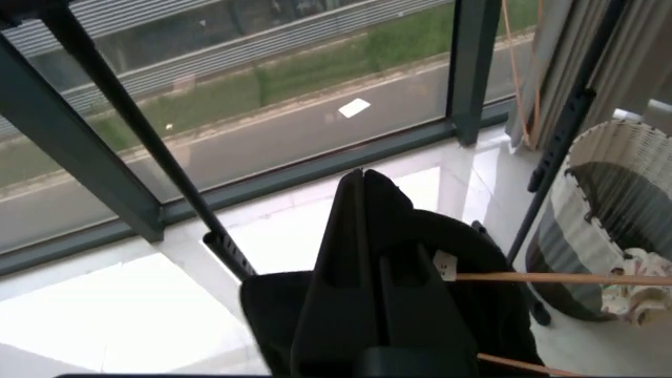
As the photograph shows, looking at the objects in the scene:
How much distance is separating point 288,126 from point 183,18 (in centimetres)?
54.3

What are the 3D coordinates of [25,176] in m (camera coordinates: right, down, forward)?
(-1.143, -0.044, 1.274)

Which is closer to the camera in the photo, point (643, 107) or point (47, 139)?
point (47, 139)

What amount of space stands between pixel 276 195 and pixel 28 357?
3.512ft

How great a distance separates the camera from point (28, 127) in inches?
40.50

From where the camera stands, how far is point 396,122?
62.31 inches

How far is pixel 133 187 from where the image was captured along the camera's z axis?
138.2 cm

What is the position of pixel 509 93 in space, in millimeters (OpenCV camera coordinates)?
(841, -450, 1613)

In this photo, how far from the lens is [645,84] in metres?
1.388

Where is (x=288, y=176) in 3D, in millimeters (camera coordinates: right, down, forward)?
(-197, -54, 1545)

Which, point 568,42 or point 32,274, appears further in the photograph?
point 32,274

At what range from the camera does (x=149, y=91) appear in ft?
3.900

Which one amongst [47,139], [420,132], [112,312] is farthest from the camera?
[420,132]

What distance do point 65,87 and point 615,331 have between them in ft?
6.201

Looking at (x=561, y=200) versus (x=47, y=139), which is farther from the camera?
(x=47, y=139)

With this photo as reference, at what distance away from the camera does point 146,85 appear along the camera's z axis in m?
1.169

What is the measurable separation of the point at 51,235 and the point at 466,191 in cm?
180.3

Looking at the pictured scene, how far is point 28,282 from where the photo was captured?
4.740 feet

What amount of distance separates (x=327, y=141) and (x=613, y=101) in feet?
3.893

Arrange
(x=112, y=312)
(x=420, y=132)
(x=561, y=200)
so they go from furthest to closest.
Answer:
(x=420, y=132) → (x=112, y=312) → (x=561, y=200)

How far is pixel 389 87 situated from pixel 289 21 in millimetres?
499

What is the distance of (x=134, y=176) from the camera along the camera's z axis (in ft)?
4.599

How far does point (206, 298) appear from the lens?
4.205 ft
